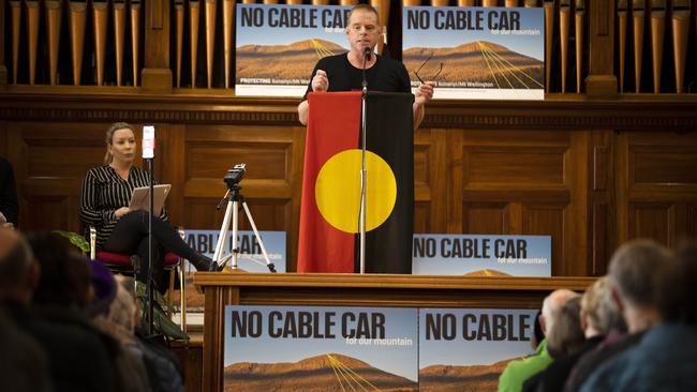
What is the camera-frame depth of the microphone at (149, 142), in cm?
1204.7
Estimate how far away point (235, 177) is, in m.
13.445
